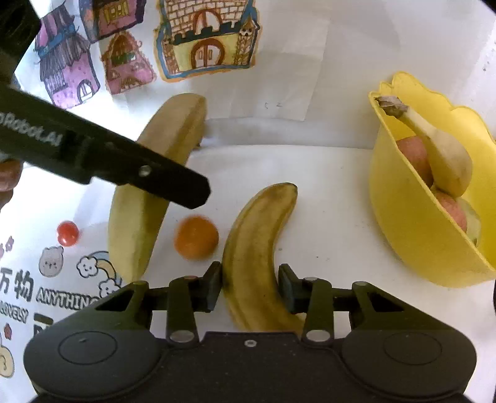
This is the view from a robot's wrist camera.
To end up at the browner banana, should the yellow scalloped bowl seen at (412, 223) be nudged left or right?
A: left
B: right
A
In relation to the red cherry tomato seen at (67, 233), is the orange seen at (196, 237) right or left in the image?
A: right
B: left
A
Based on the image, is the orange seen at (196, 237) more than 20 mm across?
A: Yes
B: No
A
